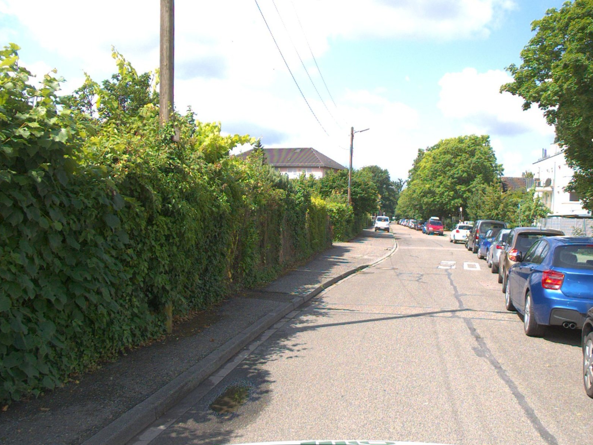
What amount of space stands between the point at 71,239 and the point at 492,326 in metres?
6.46

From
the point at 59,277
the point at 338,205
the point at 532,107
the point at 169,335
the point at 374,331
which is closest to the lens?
the point at 59,277

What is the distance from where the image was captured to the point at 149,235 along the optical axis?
256 inches

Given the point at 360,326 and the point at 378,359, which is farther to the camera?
the point at 360,326

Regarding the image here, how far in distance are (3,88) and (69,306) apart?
1767 mm

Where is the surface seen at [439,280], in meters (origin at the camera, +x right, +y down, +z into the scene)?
(3.95, 1.51, 16.40)

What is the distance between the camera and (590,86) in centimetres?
2308

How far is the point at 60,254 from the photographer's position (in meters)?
5.05

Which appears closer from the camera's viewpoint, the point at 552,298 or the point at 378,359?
the point at 378,359

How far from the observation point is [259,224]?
42.9ft

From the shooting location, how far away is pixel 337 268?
59.3 feet

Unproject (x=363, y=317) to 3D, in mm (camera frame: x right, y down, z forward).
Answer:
(1105, 1490, 9797)

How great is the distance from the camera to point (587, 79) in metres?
21.5

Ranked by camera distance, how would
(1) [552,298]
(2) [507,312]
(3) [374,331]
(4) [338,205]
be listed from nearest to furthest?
(1) [552,298]
(3) [374,331]
(2) [507,312]
(4) [338,205]

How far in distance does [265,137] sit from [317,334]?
2968mm

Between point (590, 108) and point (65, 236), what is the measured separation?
2301 centimetres

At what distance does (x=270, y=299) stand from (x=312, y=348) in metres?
3.89

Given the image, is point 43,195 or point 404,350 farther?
point 404,350

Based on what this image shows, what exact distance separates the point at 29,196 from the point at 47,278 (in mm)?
852

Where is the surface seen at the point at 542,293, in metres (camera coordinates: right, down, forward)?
(3.37, 0.93, 8.09)

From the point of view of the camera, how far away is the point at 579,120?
24597 millimetres

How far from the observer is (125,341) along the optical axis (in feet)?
20.0

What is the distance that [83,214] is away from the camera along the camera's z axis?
5188 millimetres
